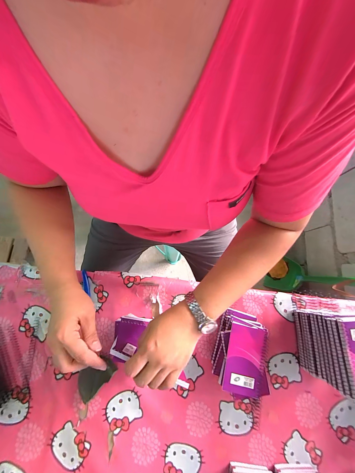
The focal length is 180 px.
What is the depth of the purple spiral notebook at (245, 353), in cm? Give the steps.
Edges: (255, 325), (243, 397)
Actual span ≈ 16.0 cm
Span in the image = sqrt((255 - 243)^2 + (397 - 325)^2) = 73 px
Depth = focal length * actual span / span in the image = 180 * 16.0 / 73 = 39.5 cm
